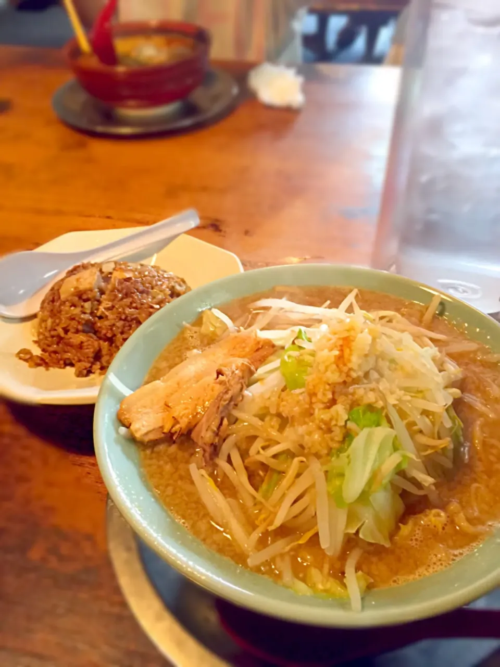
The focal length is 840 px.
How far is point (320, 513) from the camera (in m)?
0.542
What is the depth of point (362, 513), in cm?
53.8
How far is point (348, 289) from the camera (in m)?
0.668
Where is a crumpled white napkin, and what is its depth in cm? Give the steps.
Pixel: (277, 85)
Edge pixels: (249, 73), (304, 98)
Size in pixels = sqrt((304 - 249)^2 + (98 - 73)^2) = 60 px
Real size ≈ 7.8 cm
Distance = focal length * real size / size in pixels = 840 * 7.8 / 60 = 109.2 cm
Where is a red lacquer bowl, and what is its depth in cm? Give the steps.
Pixel: (144, 76)
Edge pixels: (78, 79), (208, 58)
Size in pixels = sqrt((208 - 78)^2 + (79 - 58)^2) = 132 px
Real size ≈ 15.6 cm
Distance = focal length * real size / size in pixels = 840 * 15.6 / 132 = 99.3 cm
